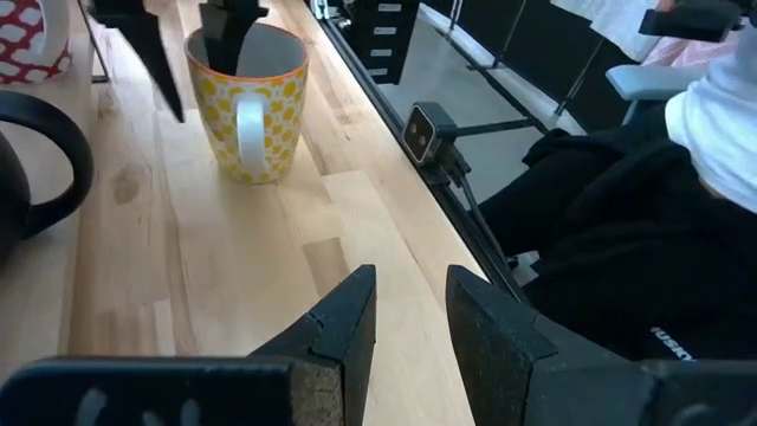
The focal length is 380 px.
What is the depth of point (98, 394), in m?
0.035
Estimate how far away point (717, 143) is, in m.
0.554
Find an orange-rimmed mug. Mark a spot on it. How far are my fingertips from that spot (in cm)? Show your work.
Where the fingertips would meet: at (416, 283), depth: about 11.0 cm
Orange-rimmed mug: at (251, 102), depth: about 25.3 cm
Forward = object depth - fingertip depth = 25.3 - 11.0 = 14.3 cm
Right of the fingertips: about -9.6 cm
Down from the fingertips: about -9.5 cm
Distance = sqrt(forward^2 + right^2 + down^2) = sqrt(14.3^2 + (-9.6)^2 + (-9.5)^2) = 19.7 cm
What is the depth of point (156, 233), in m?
0.278
